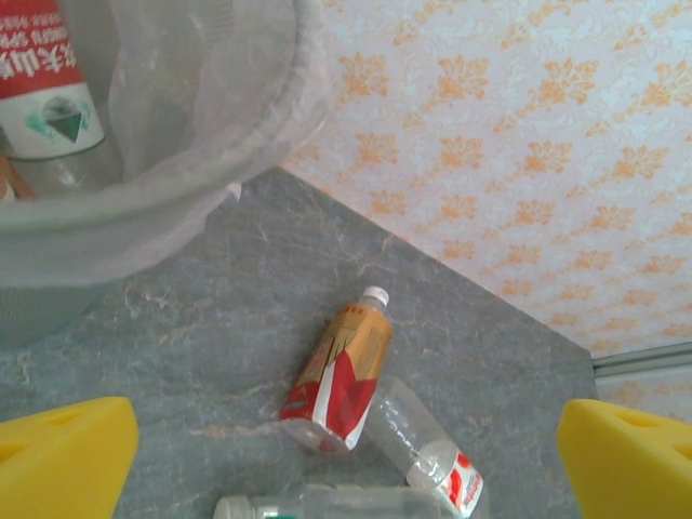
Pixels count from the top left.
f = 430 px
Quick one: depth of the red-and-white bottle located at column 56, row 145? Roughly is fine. 266 mm
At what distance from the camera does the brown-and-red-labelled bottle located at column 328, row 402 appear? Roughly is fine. 373 mm
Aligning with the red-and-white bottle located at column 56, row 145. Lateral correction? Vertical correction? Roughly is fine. Left by 184 mm, up by 22 mm
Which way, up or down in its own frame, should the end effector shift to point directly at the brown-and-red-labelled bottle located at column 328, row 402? Down
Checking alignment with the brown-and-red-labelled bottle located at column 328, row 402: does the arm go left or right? Left
